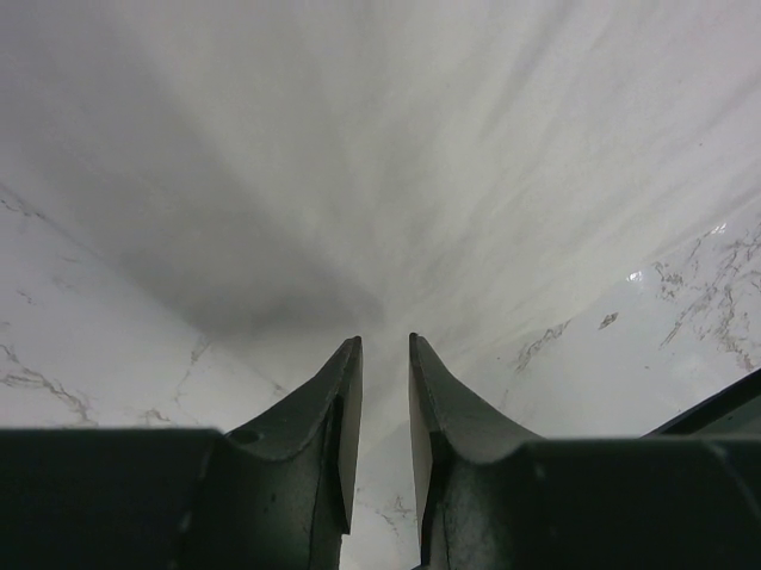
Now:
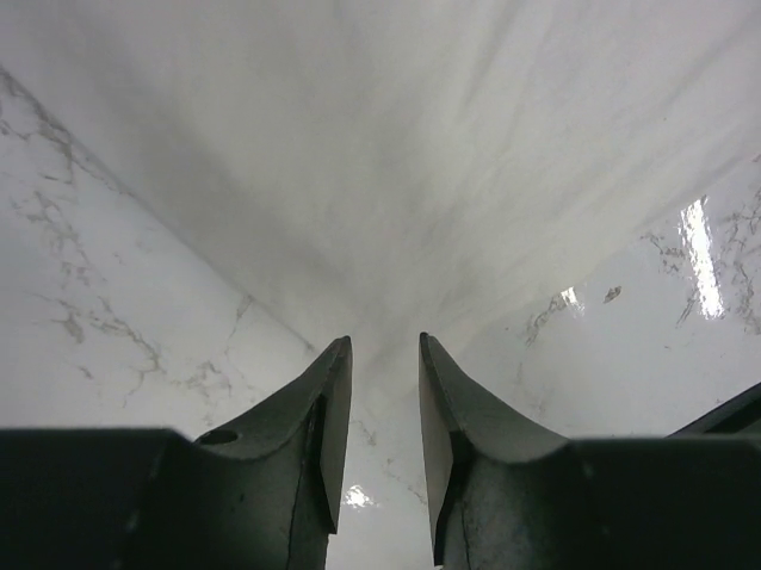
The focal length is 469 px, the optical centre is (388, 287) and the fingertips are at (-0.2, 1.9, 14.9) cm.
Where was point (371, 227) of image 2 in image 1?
[368, 258]
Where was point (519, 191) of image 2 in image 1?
[538, 219]
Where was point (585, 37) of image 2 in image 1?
[640, 46]
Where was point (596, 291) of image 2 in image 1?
[594, 318]
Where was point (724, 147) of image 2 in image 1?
[747, 176]
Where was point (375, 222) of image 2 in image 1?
[373, 253]
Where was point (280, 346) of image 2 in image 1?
[244, 389]
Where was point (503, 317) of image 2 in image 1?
[499, 348]
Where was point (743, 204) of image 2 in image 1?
[747, 232]
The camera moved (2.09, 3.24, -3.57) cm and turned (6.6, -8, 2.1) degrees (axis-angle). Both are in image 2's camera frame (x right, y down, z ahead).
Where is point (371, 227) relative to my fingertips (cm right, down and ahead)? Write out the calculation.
Match in image 1: (368, 258)
Lens distortion: small
Corrected for the turn = (368, 258) rotated by (-6.6, 8, -2.1) degrees = (434, 312)
Parallax in y = 312 - 227 = 85 px
Pixels from centre = 312 - 287 = 25 px
Depth = (focal length × move down - pixels from centre × move ahead) / parallax = (469 × 3.24 - 25 × (-3.57)) / 85 = (1519.56 - (-89.25)) / 85 = 1608.81 / 85 = 18.9 cm
Right of the camera = (x - centre x) × depth / focal length = (371 - 388) × 18.9 / 469 = -0.7 cm
Down from the camera = (y - centre y) × depth / focal length = (227 - 287) × 18.9 / 469 = -2.4 cm
Offset = (right, down, depth) - fingertips = (-0.7, -2.4, 18.9) - (-0.2, 1.9, 14.9) = (-0.5, -4.3, 4.0) cm
Would closing now pinch that exact spot? no
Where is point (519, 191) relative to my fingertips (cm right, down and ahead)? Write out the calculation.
Match in image 1: (538, 219)
Lens distortion: small
Corrected for the turn = (538, 219) rotated by (-6.6, 8, -2.1) degrees = (610, 264)
Parallax in x = 610 - 519 = 91 px
Pixels from centre = 610 - 388 = 222 px
Depth = (focal length × move right - pixels from centre × move ahead) / parallax = (469 × 2.09 - 222 × (-3.57)) / 91 = (980.21 - (-792.54)) / 91 = 1772.75 / 91 = 19.5 cm
Right of the camera = (x - centre x) × depth / focal length = (519 - 388) × 19.5 / 469 = 5.4 cm
Down from the camera = (y - centre y) × depth / focal length = (191 - 287) × 19.5 / 469 = -4.0 cm
Offset = (right, down, depth) - fingertips = (5.4, -4.0, 19.5) - (-0.2, 1.9, 14.9) = (5.6, -5.9, 4.6) cm
Would closing now pinch that exact spot? no
